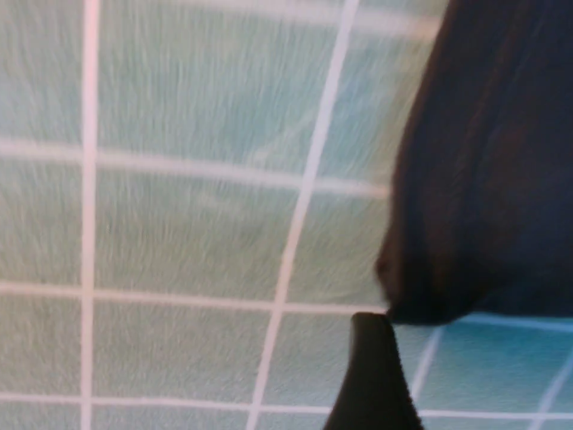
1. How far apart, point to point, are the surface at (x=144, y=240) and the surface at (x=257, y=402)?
The real-world distance between the surface at (x=144, y=240) and the surface at (x=257, y=402) is approximately 0.069 meters.
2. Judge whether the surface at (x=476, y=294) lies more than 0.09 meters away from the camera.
yep
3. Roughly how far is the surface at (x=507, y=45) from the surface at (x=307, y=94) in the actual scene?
Going straight from the surface at (x=507, y=45) to the surface at (x=307, y=94) covers 0.043 meters.
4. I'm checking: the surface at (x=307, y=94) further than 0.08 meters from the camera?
yep
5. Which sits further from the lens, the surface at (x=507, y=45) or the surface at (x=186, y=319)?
Looking at the surface at (x=186, y=319) and the surface at (x=507, y=45), the one further back is the surface at (x=186, y=319).
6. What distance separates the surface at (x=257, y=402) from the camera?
The depth at the surface at (x=257, y=402) is 0.167 meters.
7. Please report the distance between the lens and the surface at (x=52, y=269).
The distance from the camera to the surface at (x=52, y=269) is 0.132 meters.
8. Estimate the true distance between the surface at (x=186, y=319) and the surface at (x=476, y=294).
The surface at (x=186, y=319) and the surface at (x=476, y=294) are 0.080 meters apart.
